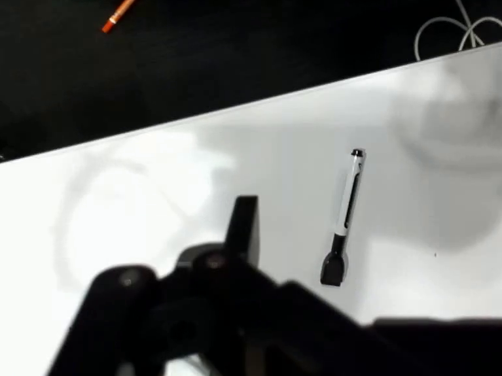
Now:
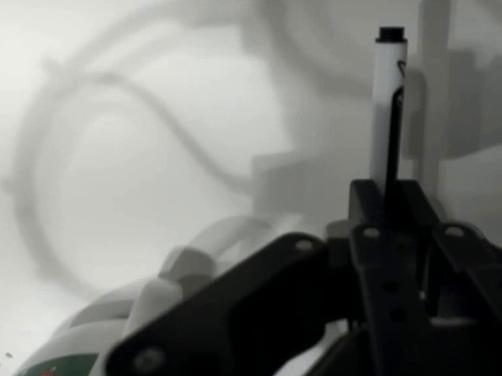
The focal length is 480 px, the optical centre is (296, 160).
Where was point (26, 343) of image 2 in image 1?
hidden
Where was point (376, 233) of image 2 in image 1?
on the gripper
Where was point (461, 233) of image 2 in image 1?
on the gripper
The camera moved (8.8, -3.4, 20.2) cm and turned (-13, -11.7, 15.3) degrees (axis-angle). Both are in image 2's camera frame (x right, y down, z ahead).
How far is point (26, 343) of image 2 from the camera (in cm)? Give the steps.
In image 1: hidden, so can't triangulate
Depth ~ 26.2 cm
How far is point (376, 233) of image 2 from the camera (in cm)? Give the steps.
In image 1: it moves with the camera, so can't triangulate
Depth ~ 12.8 cm
